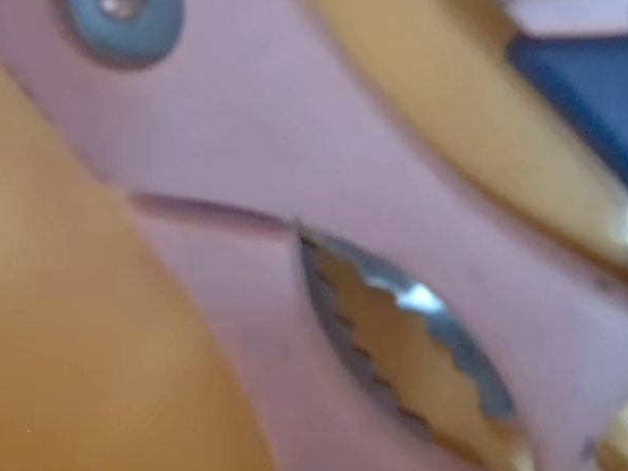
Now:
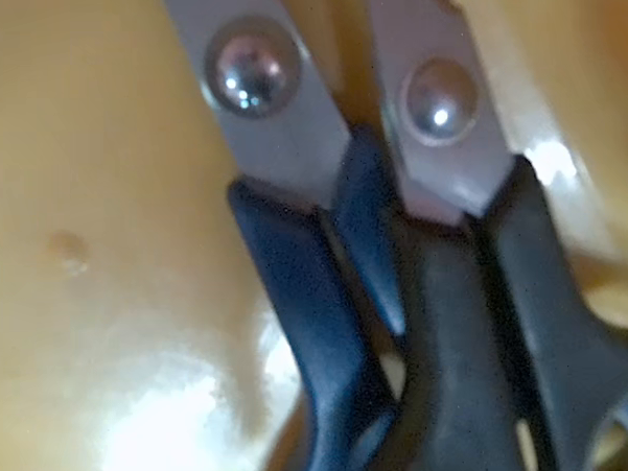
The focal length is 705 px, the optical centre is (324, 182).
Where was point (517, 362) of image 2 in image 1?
moved
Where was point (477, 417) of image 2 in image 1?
moved
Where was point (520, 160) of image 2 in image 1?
moved
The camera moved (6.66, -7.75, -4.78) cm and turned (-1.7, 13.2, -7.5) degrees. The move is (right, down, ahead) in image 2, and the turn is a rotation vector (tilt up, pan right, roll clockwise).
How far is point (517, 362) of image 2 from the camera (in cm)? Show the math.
In image 1: it moved, so can't triangulate
Depth by eye: about 9.2 cm
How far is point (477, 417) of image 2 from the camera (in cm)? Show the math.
In image 1: it moved, so can't triangulate
Depth by eye: about 8.9 cm
